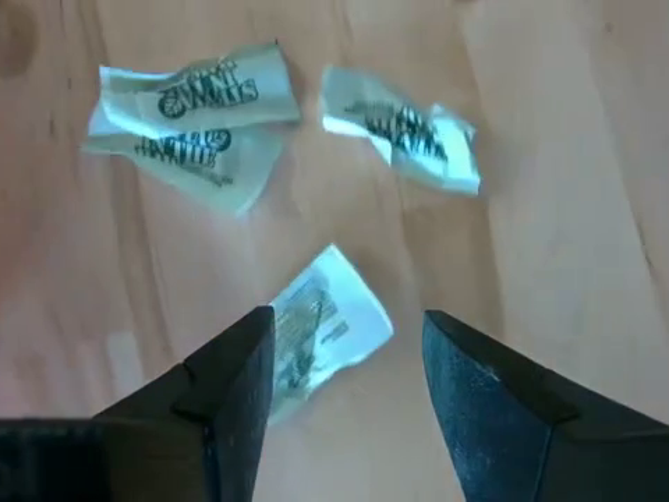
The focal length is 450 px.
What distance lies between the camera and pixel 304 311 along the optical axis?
142mm

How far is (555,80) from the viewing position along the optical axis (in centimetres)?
16.5

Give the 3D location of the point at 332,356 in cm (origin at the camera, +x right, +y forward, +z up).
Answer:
(-0.1, 14.3, -3.3)

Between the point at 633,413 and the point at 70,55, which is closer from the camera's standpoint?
the point at 633,413

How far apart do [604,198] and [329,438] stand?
4.95 inches

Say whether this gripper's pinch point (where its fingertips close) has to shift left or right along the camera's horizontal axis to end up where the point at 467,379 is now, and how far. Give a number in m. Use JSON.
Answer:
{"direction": "right", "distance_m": 0.019}

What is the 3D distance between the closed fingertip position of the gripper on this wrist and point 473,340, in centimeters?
3.0

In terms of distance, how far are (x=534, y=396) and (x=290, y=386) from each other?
91 mm

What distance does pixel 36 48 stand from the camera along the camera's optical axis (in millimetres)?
149

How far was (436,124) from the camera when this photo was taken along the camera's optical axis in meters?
0.15

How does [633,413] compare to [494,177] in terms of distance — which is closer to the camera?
[633,413]

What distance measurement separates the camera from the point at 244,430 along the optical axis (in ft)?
0.25

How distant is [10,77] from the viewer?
0.483 feet

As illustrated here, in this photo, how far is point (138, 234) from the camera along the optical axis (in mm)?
146

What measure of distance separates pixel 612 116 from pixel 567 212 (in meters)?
0.04

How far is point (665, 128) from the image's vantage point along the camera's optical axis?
6.55 inches

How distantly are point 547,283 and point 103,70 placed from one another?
0.17 metres

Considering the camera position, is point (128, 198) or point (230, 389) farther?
point (128, 198)

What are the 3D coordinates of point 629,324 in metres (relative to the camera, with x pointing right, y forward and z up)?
(0.101, 0.158, -0.025)

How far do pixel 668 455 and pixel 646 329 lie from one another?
0.454ft

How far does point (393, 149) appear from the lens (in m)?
0.15

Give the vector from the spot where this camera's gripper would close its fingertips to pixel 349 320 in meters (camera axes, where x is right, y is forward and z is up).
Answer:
(-0.001, 0.033, -0.002)

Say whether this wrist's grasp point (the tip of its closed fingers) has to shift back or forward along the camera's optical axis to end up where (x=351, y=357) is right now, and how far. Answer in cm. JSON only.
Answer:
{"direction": "forward", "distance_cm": 3.5}

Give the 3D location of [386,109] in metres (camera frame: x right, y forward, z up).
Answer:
(0.017, 0.154, 0.048)

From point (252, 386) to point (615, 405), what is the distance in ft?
0.19
